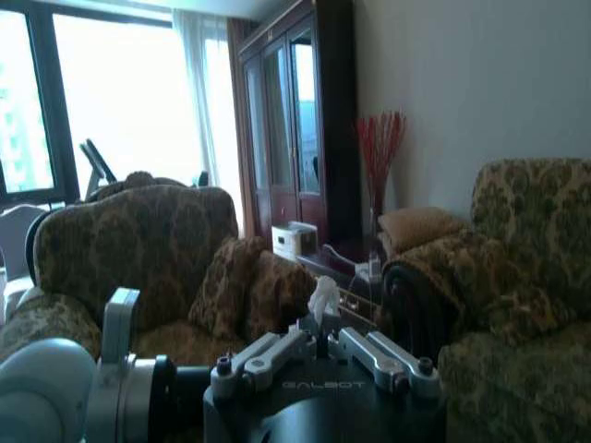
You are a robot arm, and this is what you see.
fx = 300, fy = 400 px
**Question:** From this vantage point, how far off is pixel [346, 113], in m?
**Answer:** Approximately 2.666m.

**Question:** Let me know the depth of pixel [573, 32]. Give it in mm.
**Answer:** Approximately 1499mm.

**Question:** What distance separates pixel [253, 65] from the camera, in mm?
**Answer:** Approximately 3520mm.

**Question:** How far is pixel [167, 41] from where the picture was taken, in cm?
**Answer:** Approximately 358.0cm.

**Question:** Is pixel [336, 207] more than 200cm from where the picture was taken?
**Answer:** Yes.

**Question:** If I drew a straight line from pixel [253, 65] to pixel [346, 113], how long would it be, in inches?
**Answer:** Approximately 56.9in.

